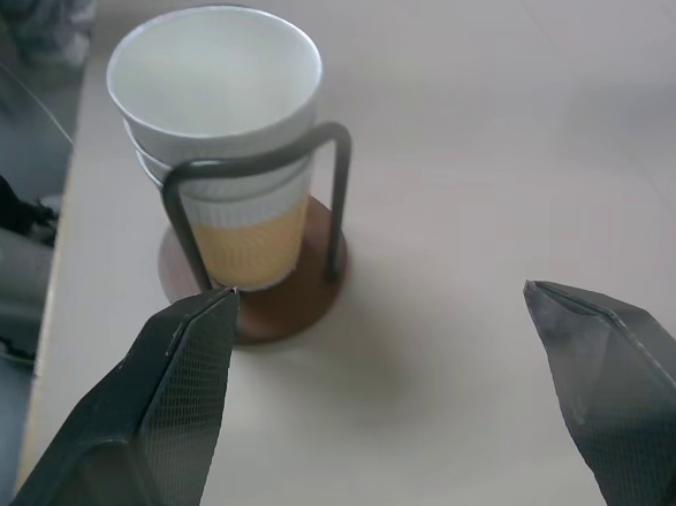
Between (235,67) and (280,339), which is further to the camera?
(280,339)

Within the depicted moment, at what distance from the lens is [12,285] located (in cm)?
39.8

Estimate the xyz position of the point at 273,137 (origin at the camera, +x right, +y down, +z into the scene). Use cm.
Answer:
(-2.2, -3.9, 15.5)

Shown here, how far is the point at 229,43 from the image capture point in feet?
0.571

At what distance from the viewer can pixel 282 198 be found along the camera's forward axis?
189 mm

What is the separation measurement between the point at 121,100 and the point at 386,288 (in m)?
0.169

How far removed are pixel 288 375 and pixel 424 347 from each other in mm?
75

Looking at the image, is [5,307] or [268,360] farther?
[5,307]

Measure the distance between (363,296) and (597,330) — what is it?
0.192 m

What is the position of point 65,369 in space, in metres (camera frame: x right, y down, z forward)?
(-0.138, 0.059, 0.229)

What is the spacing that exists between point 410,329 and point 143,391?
0.206 meters

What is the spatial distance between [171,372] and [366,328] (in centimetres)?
19.4

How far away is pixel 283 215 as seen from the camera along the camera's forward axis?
20.1 cm

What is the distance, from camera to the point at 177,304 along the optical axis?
0.276ft

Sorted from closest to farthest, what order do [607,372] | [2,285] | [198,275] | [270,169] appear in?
[607,372], [270,169], [198,275], [2,285]

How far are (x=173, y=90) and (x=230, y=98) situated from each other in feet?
0.067

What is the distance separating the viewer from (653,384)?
6.2 centimetres

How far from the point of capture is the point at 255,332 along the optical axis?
24.3 centimetres

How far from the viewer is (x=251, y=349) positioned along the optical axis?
0.791 feet

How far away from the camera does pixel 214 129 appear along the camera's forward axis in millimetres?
158

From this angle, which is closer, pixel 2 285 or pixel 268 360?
pixel 268 360

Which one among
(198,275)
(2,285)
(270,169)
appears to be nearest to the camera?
(270,169)

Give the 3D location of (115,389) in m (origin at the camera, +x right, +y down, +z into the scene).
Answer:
(-0.031, 0.019, 0.063)
